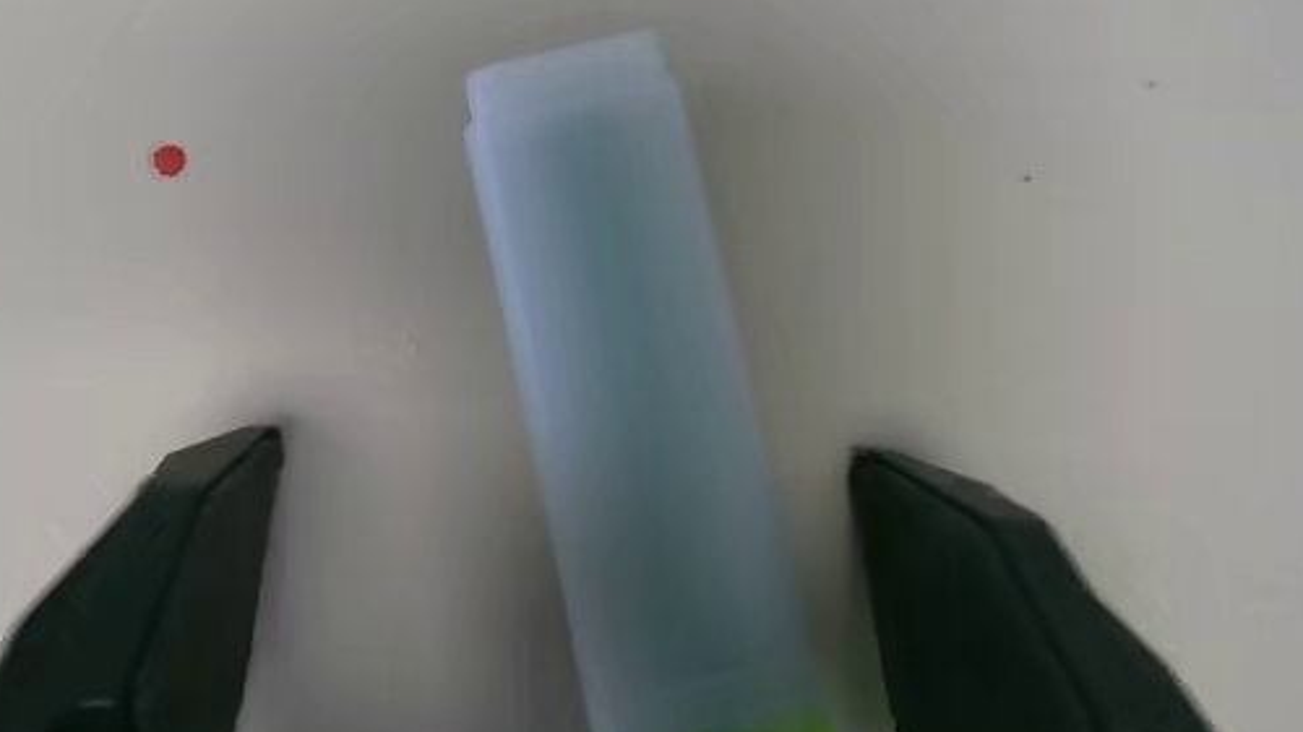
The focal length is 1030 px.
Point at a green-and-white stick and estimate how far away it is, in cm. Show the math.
Location: (647, 459)
Edges: (543, 496), (761, 443)
Size in pixels = sqrt((761 - 543)^2 + (496 - 443)^2) = 224 px
True size ≈ 2.5 cm
Depth = focal length * true size / size in pixels = 1030 * 2.5 / 224 = 11.5 cm
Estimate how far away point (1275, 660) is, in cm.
11.0
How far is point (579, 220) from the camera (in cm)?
11.2
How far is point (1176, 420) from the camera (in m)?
0.112
